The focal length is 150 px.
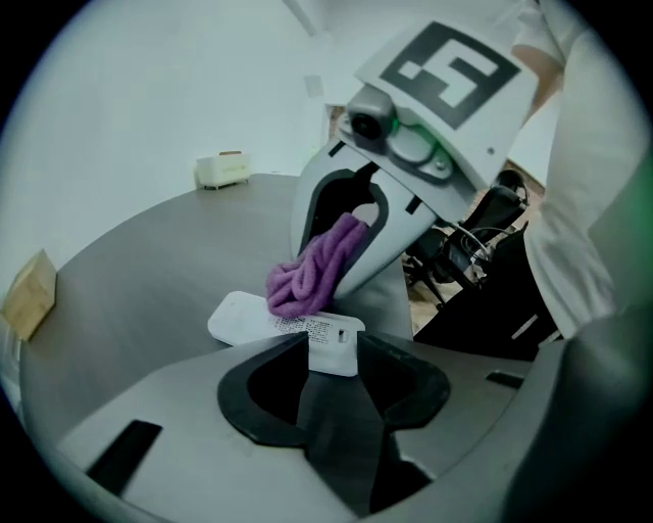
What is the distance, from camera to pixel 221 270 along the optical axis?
178 millimetres

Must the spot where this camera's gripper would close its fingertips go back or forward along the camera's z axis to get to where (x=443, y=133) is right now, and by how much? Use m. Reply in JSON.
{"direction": "back", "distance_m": 0.043}

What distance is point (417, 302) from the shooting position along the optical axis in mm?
1104

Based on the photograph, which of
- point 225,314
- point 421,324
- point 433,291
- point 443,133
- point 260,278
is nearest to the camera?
point 443,133

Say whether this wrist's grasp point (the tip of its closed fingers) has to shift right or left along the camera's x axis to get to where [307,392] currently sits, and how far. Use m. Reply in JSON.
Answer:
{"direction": "left", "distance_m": 0.024}

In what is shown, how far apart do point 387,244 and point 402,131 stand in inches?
3.26

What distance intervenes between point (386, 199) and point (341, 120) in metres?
0.078

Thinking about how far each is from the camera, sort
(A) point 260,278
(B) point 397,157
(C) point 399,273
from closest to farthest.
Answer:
(B) point 397,157 < (A) point 260,278 < (C) point 399,273

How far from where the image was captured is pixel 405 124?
3.16 inches

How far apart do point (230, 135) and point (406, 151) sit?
89.2 cm

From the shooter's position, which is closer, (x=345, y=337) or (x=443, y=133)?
(x=443, y=133)

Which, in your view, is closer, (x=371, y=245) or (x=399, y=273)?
(x=371, y=245)

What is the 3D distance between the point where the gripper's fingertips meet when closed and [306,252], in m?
0.064

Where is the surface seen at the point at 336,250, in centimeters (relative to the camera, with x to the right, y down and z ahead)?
(0.5, -0.6, 11.8)

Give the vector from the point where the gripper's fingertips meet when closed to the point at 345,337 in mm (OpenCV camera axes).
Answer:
(4, 9, 2)

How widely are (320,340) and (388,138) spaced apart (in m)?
0.156

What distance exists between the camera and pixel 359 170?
0.361ft

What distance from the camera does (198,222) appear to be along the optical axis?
278 millimetres

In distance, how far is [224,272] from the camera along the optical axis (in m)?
0.177

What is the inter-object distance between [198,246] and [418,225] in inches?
11.88

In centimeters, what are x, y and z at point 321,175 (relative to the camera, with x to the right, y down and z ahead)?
(-0.6, -6.8, 11.7)

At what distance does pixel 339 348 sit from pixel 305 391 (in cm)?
4.2

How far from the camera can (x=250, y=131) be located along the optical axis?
662 mm

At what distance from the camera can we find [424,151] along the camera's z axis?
8.0 centimetres

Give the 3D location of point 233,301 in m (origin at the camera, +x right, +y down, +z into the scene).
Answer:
(-0.090, 0.041, 0.127)

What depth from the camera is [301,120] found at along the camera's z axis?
1.058m
